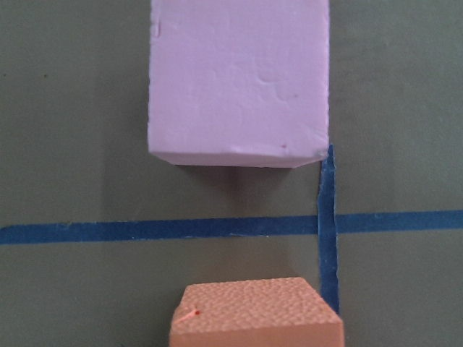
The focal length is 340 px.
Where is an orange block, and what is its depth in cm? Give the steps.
Location: (280, 312)
Opposite edges: (174, 312), (334, 312)
Apparent size = 334 - 174 = 160 px
True size ≈ 6.1 cm
Distance from the camera = focal length × true size / apparent size = 340 × 6.1 / 160 = 13.0 cm
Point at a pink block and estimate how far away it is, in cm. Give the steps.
Location: (239, 66)
Opposite edges: (151, 82), (328, 84)
Apparent size = √((328 - 151)² + (84 - 82)²) = 177 px
True size ≈ 6.1 cm
Distance from the camera = focal length × true size / apparent size = 340 × 6.1 / 177 = 11.7 cm
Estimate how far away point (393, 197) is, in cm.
17.6
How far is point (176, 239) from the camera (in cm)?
17.1
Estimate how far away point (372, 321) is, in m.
0.173
